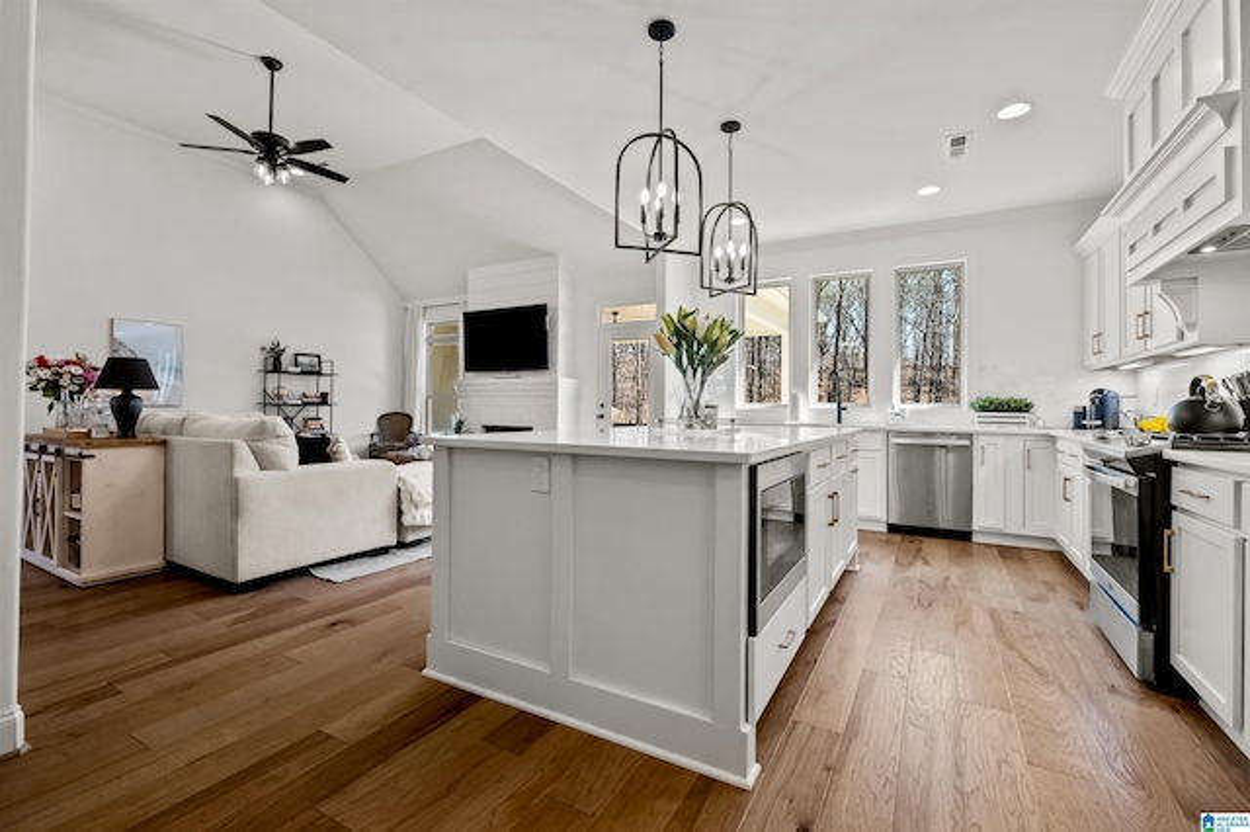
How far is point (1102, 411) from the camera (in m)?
4.137
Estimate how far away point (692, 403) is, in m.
2.725
